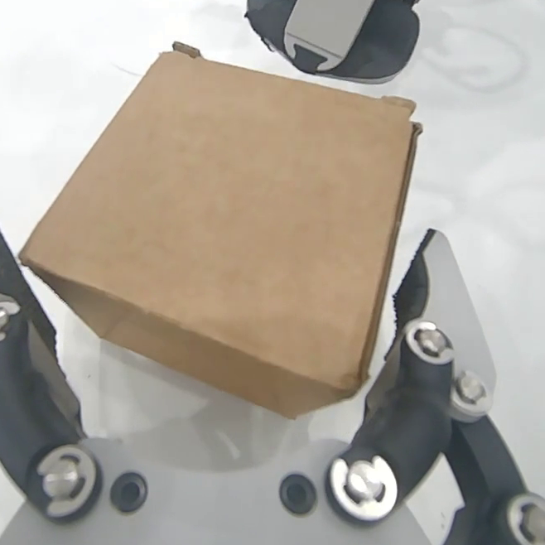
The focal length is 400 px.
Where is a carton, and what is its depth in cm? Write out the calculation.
Pixel: (232, 218)
Edges: (61, 191), (390, 268)
Apparent span = sqrt((390 - 61)^2 + (268 - 191)^2) = 338 px
Real span ≈ 8.2 cm
Distance = focal length * real span / apparent span = 400 * 8.2 / 338 = 9.7 cm
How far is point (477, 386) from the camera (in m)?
0.077
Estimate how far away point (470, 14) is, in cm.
27.8
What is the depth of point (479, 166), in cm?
20.7
